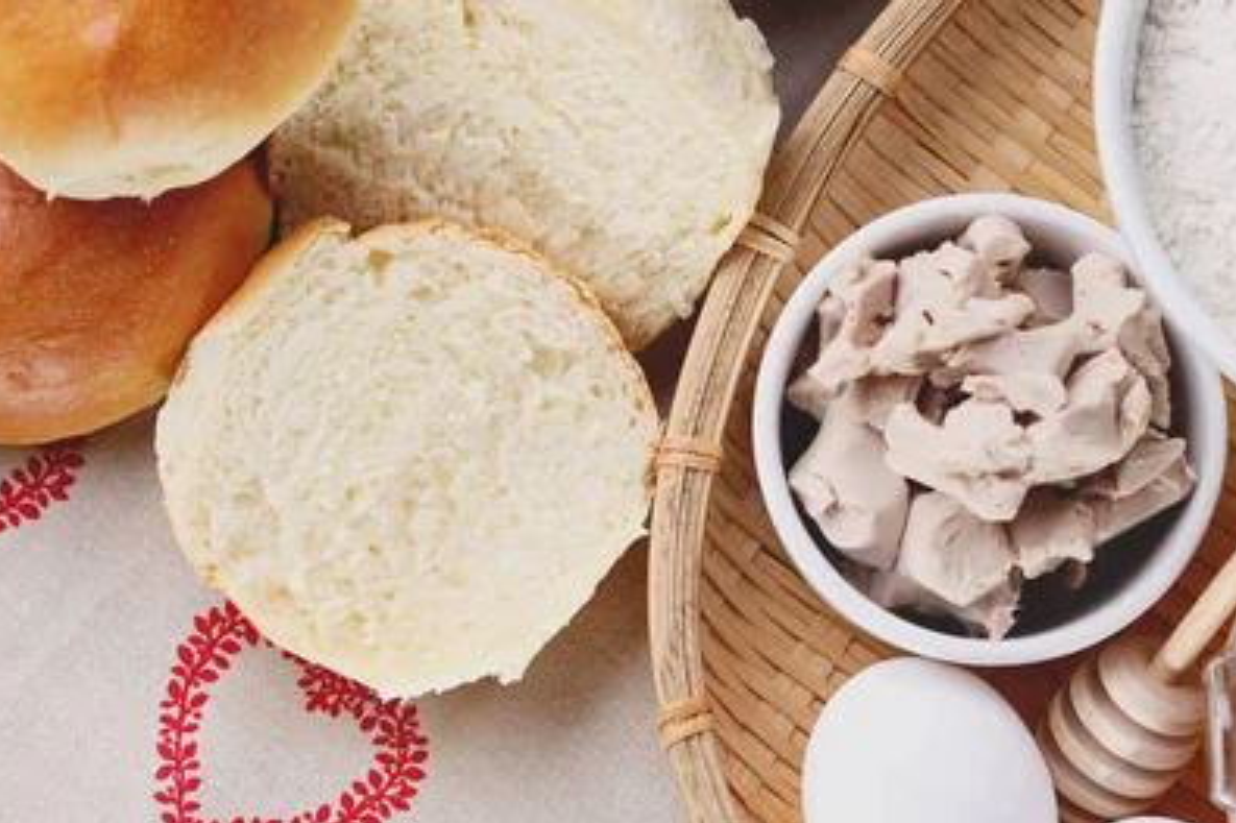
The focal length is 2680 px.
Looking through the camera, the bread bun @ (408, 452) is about 19.5 inches away.
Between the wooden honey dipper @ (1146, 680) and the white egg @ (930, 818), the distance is 1.7 inches.
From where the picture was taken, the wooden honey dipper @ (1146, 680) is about 18.0 inches away.
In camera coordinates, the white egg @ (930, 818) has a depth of 17.7 inches.
